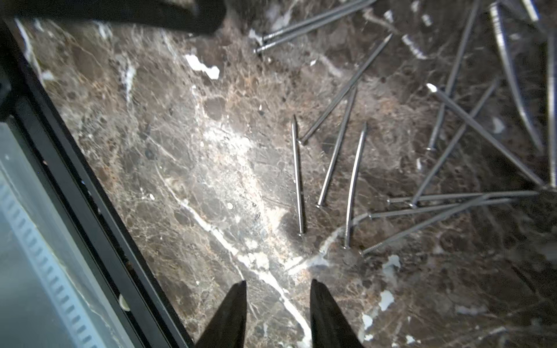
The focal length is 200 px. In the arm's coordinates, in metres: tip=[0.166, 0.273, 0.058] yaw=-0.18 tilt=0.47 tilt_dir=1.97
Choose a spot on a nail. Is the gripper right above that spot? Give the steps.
Nail: at (364, 129)
Spot straight below the gripper: (294, 250)
Offset right in the image: about 0.043 m
Offset up in the image: about 0.076 m
Image right, in the arm's axes = (cos(yaw), sin(yaw)) = (cos(-0.18), sin(-0.18)) = (0.984, -0.179)
Image up, in the arm's axes = (-sin(yaw), cos(yaw)) = (0.179, 0.984)
Move = offset right * image right + offset up * image up = 0.043 * (0.984, -0.179) + 0.076 * (0.179, 0.984) = (0.056, 0.067) m
Goal = tip + move = (0.166, 0.273) + (0.056, 0.067) = (0.222, 0.340) m
Distance to move = sqrt(0.056^2 + 0.067^2) = 0.087 m
Lined up (within 0.02 m)? 0.087 >= 0.02, so no
